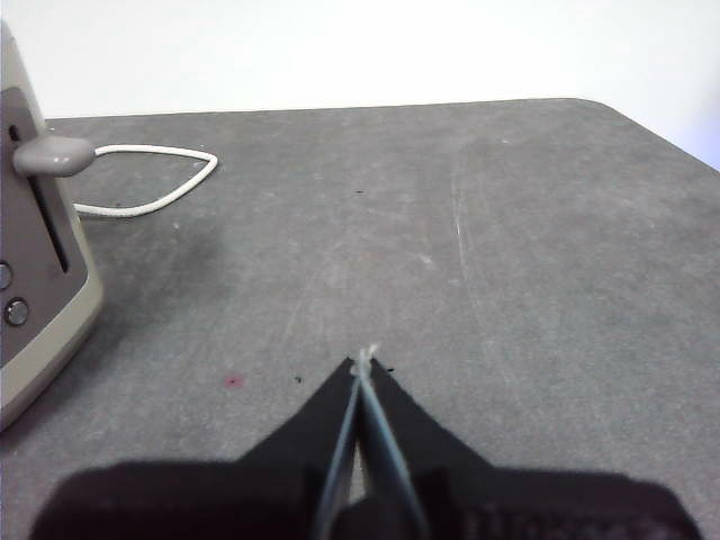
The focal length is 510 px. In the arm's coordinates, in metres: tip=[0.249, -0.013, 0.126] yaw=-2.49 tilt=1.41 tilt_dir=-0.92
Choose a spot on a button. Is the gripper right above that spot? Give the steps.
Button: pixel (16, 309)
Where the gripper would land: below the picture
Offset right in the picture: about -0.166 m
Offset up in the picture: about 0.094 m
Picture right, in the arm's axes = (cos(yaw), sin(yaw)) = (cos(-2.49), sin(-2.49)) = (-0.795, -0.606)
Picture up, in the arm's axes = (-sin(yaw), cos(yaw)) = (0.606, -0.795)
Move = offset right * picture right + offset up * picture up = -0.166 * (-0.795, -0.606) + 0.094 * (0.606, -0.795) = (0.189, 0.026) m
Target = tip + move = (0.249, -0.013) + (0.189, 0.026) = (0.438, 0.013) m
Distance to move = sqrt(0.189^2 + 0.026^2) = 0.191 m
Lined up (within 0.02 m)? 0.191 >= 0.02, so no
